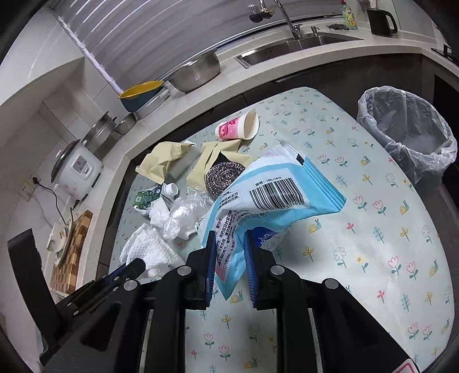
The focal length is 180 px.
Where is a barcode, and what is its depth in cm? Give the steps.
Pixel: (279, 194)
Edges: (273, 181), (279, 209)
Size in the image = sqrt((279 - 273)^2 + (209 - 181)^2) = 29 px
Physical size ≈ 1.6 cm
Depth = focal length * physical size / size in the image = 180 * 1.6 / 29 = 9.9 cm
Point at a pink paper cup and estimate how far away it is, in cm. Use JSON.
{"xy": [243, 127], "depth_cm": 34.3}
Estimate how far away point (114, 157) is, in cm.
69.7
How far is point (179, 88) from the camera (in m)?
0.66
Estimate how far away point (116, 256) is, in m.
0.39
